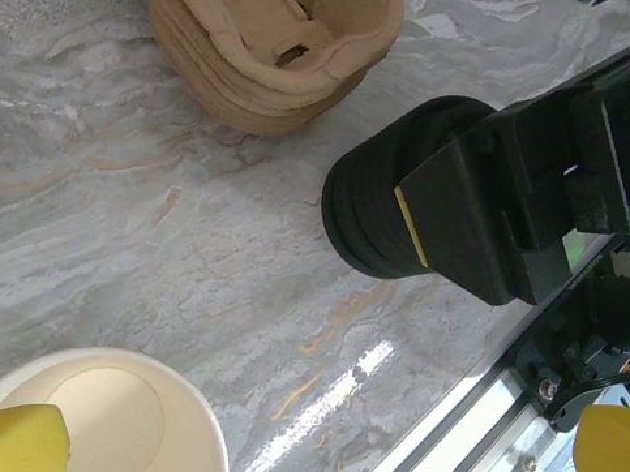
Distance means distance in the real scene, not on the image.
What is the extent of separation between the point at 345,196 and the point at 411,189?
0.107m

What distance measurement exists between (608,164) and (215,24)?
0.156 metres

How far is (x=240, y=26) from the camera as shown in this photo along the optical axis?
10.40 inches

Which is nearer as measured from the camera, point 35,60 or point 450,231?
point 450,231

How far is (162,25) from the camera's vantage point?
24.3 centimetres

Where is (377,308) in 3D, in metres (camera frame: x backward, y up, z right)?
(-0.323, -0.046, 0.039)

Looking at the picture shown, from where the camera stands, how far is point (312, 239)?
0.315m

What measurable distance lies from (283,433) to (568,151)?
21.5 cm

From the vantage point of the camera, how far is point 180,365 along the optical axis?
0.277 m

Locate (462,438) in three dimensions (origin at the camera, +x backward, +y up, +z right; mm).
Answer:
(-329, -132, 96)

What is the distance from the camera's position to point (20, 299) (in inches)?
10.06

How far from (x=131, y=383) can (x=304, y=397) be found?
97mm

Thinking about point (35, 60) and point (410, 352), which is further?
point (410, 352)

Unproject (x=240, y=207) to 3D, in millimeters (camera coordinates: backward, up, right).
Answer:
(-303, 16, -44)

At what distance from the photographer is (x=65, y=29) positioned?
284mm

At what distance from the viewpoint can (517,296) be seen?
0.173 m

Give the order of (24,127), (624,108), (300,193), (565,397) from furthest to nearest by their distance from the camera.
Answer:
(565,397), (300,193), (24,127), (624,108)

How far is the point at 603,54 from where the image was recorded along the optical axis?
1.420 feet

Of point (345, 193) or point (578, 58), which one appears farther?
point (578, 58)

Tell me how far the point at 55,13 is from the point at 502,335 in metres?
0.343

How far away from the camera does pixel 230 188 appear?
0.302 metres

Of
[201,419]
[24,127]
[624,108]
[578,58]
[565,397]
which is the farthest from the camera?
[578,58]

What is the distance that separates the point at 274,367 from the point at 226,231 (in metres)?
0.083
